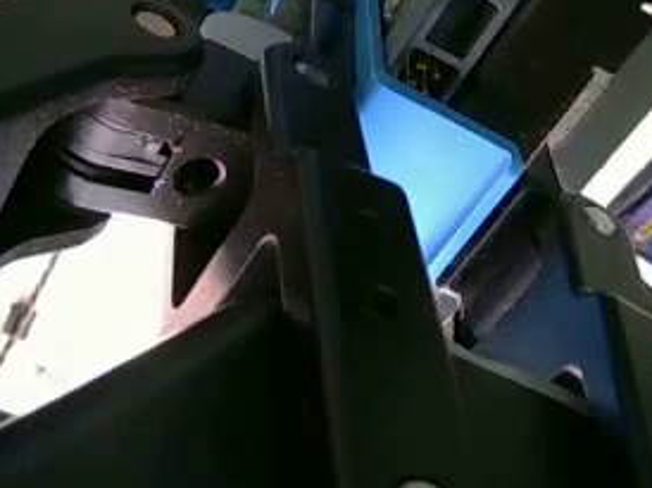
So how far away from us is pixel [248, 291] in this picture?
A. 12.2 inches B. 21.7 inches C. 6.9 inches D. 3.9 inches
D.
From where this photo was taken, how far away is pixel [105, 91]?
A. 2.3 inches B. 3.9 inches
B.
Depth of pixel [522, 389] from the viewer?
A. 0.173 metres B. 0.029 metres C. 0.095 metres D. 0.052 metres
C.
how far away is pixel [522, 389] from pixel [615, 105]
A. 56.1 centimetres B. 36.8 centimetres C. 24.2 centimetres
C.
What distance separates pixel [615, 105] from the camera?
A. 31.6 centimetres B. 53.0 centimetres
A.
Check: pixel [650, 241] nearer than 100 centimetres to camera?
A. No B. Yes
B.
